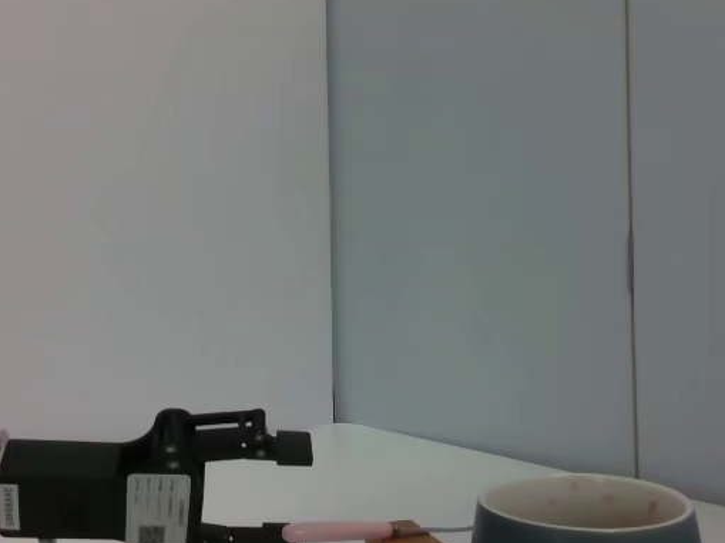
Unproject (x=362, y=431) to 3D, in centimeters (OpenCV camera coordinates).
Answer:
(0.0, 17.4, 93.4)

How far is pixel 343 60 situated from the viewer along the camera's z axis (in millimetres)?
973

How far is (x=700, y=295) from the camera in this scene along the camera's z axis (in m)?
0.64

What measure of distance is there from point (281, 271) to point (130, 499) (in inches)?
22.33

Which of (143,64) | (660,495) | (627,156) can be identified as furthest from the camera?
(143,64)

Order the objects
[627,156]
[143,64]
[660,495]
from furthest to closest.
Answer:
[143,64]
[627,156]
[660,495]

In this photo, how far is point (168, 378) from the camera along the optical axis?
34.70 inches

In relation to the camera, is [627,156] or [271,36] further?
[271,36]

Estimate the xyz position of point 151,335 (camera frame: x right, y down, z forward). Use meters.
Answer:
(-0.212, 0.065, 0.871)

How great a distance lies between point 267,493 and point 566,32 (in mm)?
454

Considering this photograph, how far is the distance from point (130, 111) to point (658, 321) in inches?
21.04

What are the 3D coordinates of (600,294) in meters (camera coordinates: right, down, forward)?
(0.196, 0.019, 0.711)

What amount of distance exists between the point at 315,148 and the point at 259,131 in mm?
73

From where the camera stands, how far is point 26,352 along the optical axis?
0.80 m

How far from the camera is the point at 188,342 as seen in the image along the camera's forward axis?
895mm

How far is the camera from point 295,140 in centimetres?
97.2

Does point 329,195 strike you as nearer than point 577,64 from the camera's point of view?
No

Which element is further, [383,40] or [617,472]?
[383,40]

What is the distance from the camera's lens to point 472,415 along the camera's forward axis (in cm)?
83.3

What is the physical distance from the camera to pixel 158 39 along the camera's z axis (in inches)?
34.61

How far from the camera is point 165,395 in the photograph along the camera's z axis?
0.88 m

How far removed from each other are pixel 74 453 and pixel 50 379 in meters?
0.43

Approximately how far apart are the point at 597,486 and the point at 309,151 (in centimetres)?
71.9
